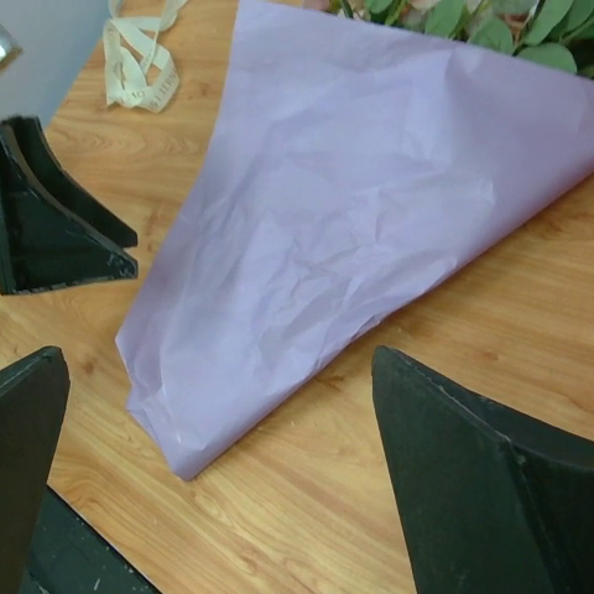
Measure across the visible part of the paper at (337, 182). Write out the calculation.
Physical span: about 23.1 cm
Opposite edges: (233, 44), (422, 294)
Span in the image = sqrt((422 - 233)^2 + (294 - 44)^2) = 313 px
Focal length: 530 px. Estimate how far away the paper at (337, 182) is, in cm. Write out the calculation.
Distance = focal length * physical span / span in the image = 530 * 23.1 / 313 = 39.1 cm
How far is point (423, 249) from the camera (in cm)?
35.0
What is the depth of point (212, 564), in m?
0.394
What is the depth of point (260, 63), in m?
0.396
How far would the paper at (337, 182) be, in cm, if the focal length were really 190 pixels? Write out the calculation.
Distance = focal length * physical span / span in the image = 190 * 23.1 / 313 = 14.0 cm
